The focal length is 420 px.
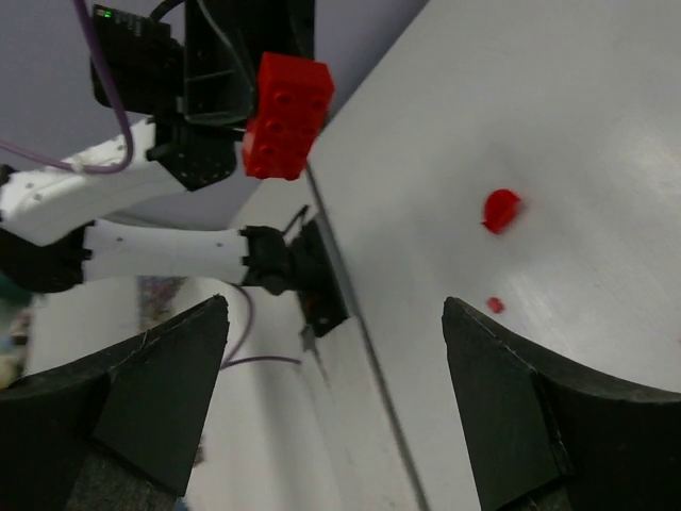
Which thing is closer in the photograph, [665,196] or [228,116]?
[228,116]

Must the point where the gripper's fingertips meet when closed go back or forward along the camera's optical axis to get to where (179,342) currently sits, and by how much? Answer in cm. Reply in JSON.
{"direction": "back", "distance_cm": 4.2}

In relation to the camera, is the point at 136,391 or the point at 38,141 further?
the point at 38,141

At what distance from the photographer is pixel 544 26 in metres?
0.487

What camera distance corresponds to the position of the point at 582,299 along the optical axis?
397 mm

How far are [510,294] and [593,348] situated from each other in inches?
3.79

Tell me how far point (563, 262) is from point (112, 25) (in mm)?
437

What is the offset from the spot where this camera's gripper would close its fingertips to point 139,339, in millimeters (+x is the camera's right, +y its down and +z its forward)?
(-46, 3, -47)

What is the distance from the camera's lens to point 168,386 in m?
0.101

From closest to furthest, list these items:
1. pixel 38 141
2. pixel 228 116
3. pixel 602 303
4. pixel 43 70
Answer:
pixel 228 116 → pixel 602 303 → pixel 43 70 → pixel 38 141

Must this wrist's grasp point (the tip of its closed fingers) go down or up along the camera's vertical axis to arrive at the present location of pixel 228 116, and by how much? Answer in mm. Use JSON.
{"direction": "up", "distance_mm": 95}

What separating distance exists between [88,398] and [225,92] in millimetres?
206

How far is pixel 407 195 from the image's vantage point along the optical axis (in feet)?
1.939

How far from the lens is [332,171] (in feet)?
2.415

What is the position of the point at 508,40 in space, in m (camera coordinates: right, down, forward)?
(0.200, -0.266, 0.519)

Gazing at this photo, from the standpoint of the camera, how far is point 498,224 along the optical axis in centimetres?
46.4

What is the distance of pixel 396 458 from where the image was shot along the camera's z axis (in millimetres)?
510

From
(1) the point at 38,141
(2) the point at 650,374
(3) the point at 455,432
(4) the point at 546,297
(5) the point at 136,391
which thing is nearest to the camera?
(5) the point at 136,391

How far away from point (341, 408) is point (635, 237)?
424 millimetres

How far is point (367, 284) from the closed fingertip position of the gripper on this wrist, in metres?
0.468

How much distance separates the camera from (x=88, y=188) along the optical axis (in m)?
0.399

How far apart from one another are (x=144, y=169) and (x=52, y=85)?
1.223 feet

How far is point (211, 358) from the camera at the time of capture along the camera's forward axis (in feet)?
0.431

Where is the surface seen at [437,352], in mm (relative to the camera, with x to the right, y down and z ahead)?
(107, 120, 504)

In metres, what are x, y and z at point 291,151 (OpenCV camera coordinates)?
(-0.030, -0.053, 0.220)

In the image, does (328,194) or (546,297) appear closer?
(546,297)

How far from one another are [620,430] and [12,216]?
0.507 metres
